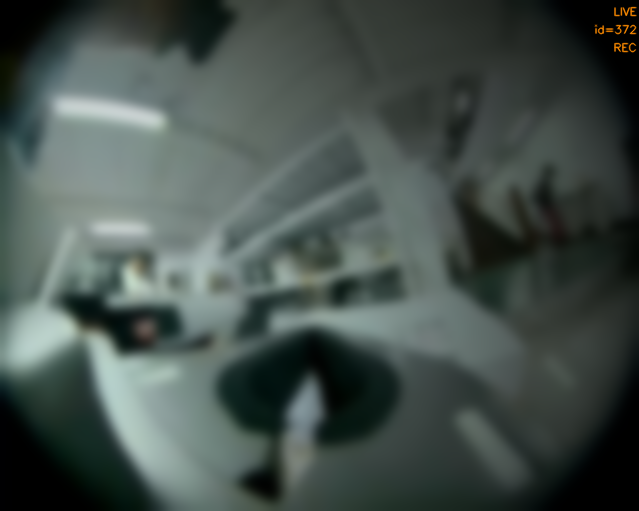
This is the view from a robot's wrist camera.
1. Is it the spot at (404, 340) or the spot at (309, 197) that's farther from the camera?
That would be the spot at (309, 197).
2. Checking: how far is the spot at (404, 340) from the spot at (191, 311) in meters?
Approximately 0.25 metres.
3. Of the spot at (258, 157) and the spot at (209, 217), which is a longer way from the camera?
The spot at (209, 217), it's more distant.
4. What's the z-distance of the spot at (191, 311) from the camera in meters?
I'd estimate 0.08 metres.
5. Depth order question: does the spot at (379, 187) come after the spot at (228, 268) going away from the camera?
No.
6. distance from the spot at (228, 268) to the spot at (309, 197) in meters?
I'd say 4.49 metres.
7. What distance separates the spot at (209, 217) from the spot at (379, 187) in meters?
Roughly 3.69 metres.
